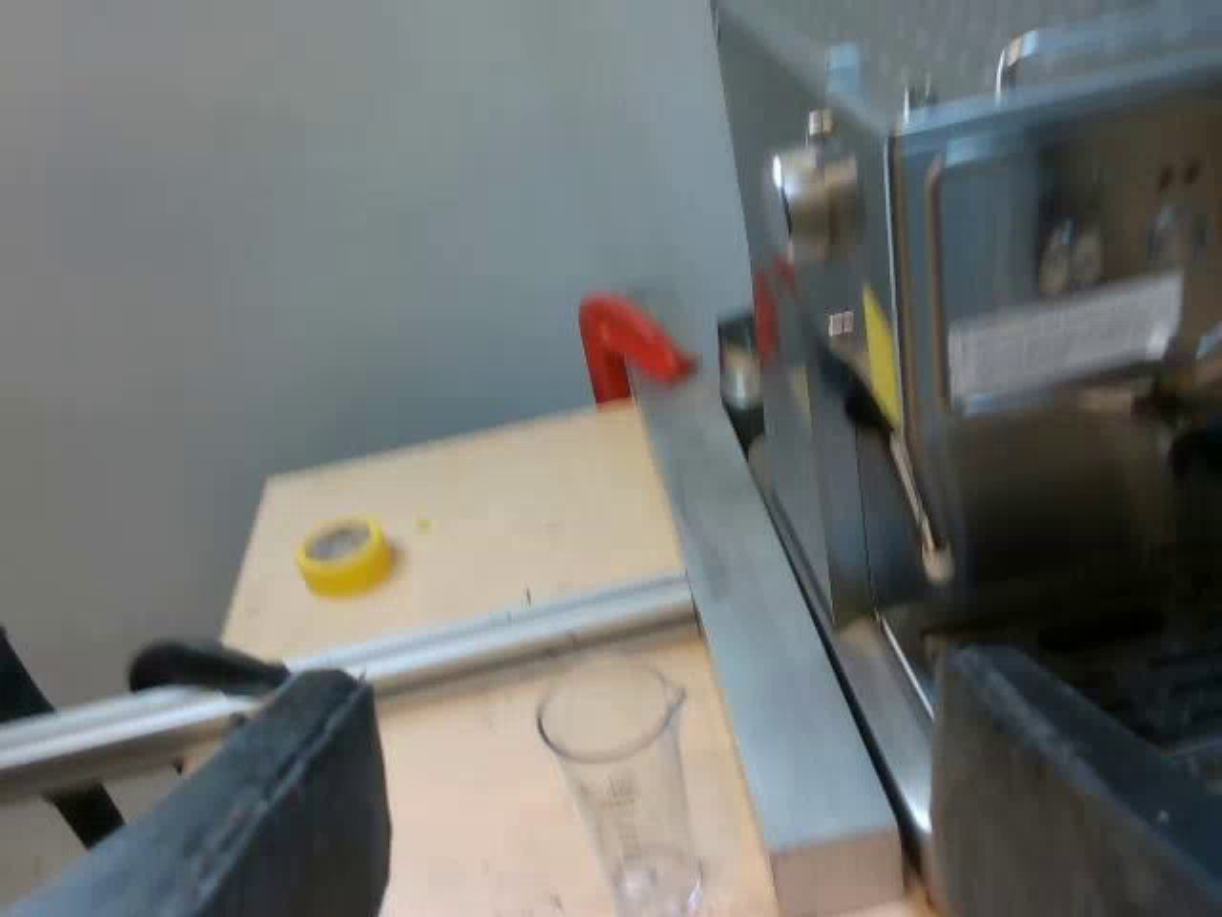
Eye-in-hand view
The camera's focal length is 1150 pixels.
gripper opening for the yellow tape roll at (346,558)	2.1 in
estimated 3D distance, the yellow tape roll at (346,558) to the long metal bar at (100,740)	6.5 in
